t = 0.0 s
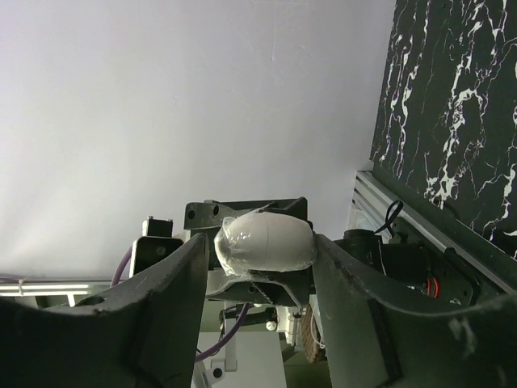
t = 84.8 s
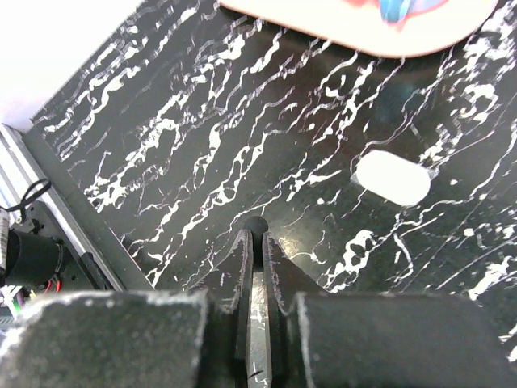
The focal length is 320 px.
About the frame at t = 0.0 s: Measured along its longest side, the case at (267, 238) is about 4.2cm.
